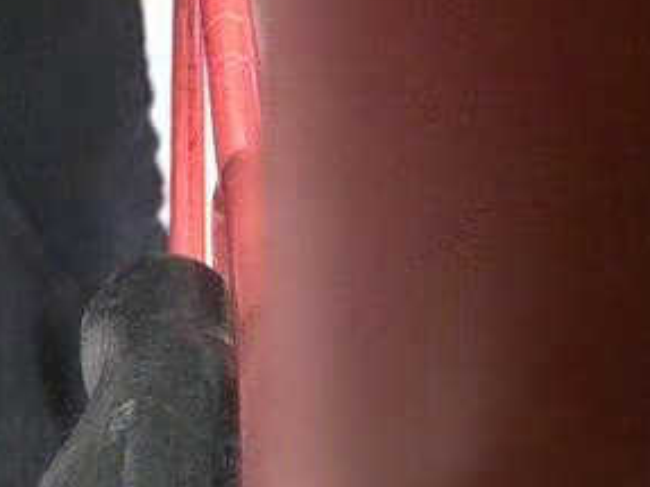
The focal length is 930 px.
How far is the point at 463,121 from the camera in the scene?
7.2cm

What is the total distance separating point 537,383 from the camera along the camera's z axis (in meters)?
0.072

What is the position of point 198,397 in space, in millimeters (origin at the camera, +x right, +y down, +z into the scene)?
(-10, 12, 74)

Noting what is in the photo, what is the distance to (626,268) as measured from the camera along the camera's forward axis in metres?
0.070

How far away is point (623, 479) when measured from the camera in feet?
0.241

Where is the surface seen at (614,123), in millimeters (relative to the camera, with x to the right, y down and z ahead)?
(20, -8, 68)

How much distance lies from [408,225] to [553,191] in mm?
12

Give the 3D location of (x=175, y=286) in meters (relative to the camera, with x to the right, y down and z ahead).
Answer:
(-0.014, 0.004, 0.087)

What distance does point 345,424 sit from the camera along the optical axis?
7.5 cm

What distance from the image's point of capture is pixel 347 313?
0.255 feet

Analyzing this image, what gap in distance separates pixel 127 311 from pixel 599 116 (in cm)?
4.3

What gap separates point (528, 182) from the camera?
0.229ft

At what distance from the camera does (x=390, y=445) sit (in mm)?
73

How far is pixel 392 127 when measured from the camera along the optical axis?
7.6cm
